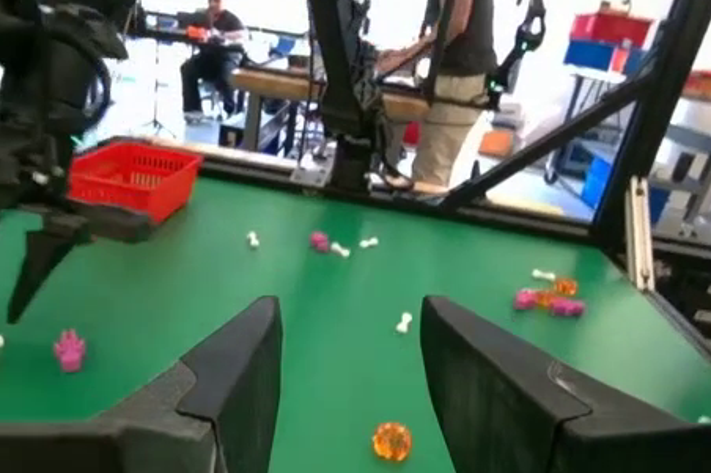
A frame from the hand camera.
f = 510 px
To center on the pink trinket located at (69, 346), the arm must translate left.
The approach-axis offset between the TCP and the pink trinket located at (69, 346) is 194 mm.
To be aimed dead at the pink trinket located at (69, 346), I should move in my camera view down.
